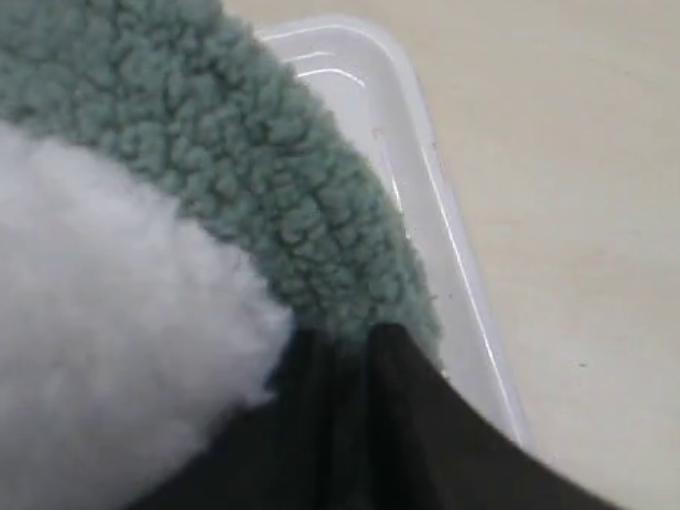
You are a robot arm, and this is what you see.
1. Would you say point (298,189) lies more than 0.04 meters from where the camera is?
yes
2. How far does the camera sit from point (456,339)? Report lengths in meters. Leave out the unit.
0.266
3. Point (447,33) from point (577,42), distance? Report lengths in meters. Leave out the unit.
0.052
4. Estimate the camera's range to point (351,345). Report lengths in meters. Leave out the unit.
0.114
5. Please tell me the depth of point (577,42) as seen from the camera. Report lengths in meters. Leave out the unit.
0.292
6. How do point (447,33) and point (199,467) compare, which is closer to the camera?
point (199,467)
